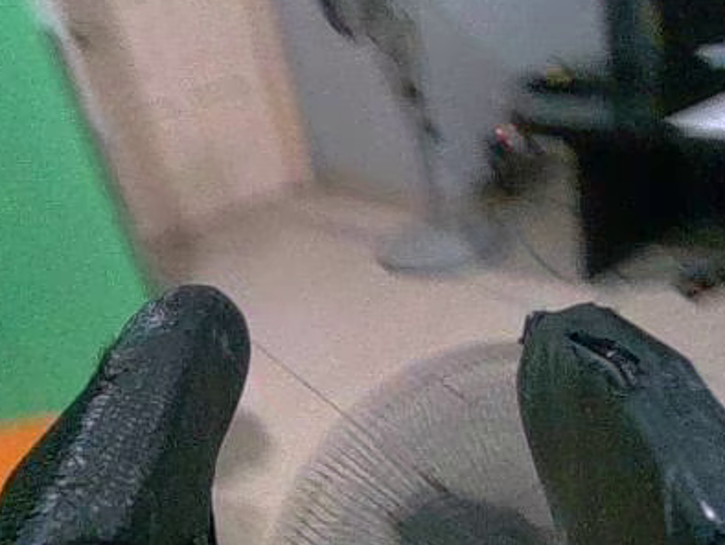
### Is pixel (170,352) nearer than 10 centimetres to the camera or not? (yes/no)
Yes

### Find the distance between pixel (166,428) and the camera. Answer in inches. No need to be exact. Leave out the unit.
3

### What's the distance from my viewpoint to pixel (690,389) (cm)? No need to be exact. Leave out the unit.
7

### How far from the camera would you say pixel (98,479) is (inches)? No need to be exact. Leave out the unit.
2

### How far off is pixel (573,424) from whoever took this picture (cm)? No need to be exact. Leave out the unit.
8

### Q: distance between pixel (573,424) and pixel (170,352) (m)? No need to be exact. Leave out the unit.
0.04

